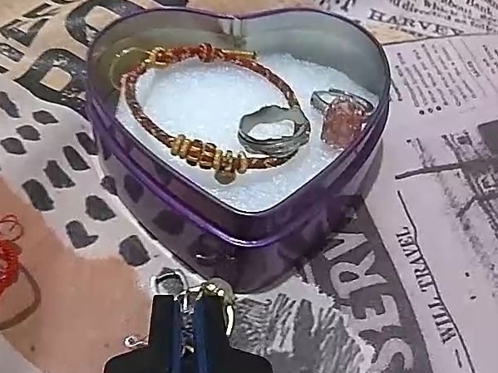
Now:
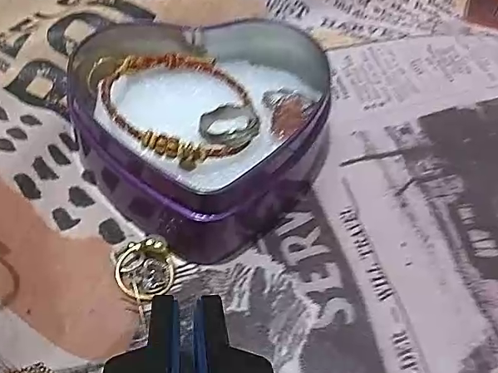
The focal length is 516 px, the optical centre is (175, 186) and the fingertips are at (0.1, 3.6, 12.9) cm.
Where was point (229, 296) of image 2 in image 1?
[270, 333]
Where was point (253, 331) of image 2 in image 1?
out of view
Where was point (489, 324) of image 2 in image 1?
out of view
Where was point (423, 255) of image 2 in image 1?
[488, 287]
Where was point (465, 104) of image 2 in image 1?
out of view
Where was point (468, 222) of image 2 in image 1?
out of view
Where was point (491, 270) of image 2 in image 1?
out of view
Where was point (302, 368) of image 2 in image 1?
out of view
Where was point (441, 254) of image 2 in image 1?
out of view
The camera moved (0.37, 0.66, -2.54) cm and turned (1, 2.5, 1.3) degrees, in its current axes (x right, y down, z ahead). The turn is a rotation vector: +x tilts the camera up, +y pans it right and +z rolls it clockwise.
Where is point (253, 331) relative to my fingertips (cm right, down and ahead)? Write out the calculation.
Match in image 1: out of view, so can't triangulate
Estimated depth ≈ 14.6 cm
Right of the camera ≈ 2.3 cm
Down from the camera ≈ 4.3 cm
From the fingertips = (right, down, depth) - fingertips = (2.3, 4.3, 14.6) - (0.1, 3.6, 12.9) = (2.2, 0.7, 1.7) cm
If I closed now, would that point be between the fingertips? maybe
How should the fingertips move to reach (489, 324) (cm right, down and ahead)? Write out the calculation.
Match in image 1: out of view, so can't triangulate
Estimated depth ≈ 13.7 cm
Right of the camera ≈ 9.9 cm
Down from the camera ≈ 4.4 cm
From the fingertips = (right, down, depth) - fingertips = (9.9, 4.4, 13.7) - (0.1, 3.6, 12.9) = (9.8, 0.8, 0.8) cm
If I closed now, would that point be between the fingertips? no
